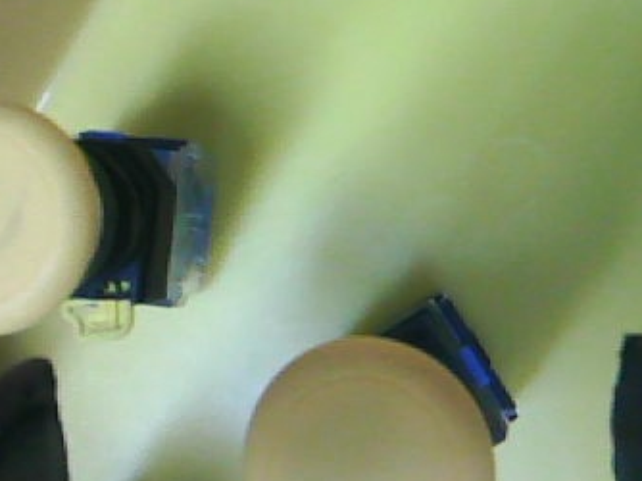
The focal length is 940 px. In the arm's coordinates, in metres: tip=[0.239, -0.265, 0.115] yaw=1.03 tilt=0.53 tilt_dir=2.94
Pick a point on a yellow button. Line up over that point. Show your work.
Yellow button: at (370, 478)
Where the gripper would land: (386, 398)
Offset right in the image ≈ -0.004 m
Offset up in the image ≈ -0.011 m
Image right, in the arm's axes = (cos(yaw), sin(yaw)) = (cos(1.03), sin(1.03)) = (0.515, 0.857)
Image up, in the arm's axes = (-sin(yaw), cos(yaw)) = (-0.857, 0.515)
Move = offset right × image right + offset up × image up = -0.004 × (0.515, 0.857) + (-0.011) × (-0.857, 0.515) = (0.007, -0.009) m
New position = tip + move = (0.239, -0.265) + (0.007, -0.009) = (0.246, -0.274) m
Length of the move = √(0.007² + (-0.009)²) = 0.011 m
Lined up already (within 0.02 m)? 0.011 < 0.02, so yes
